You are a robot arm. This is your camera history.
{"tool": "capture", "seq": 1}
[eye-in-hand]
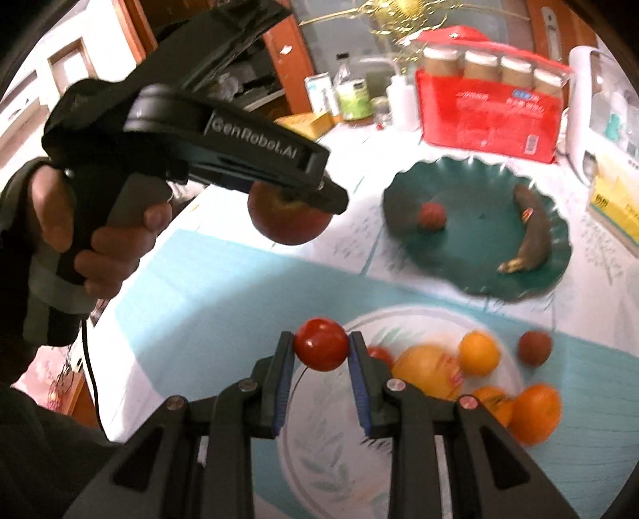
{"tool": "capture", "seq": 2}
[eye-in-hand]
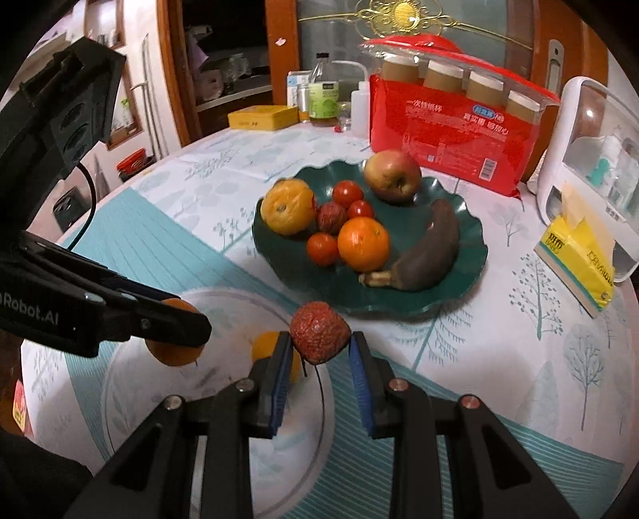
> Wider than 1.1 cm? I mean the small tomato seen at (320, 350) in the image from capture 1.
yep
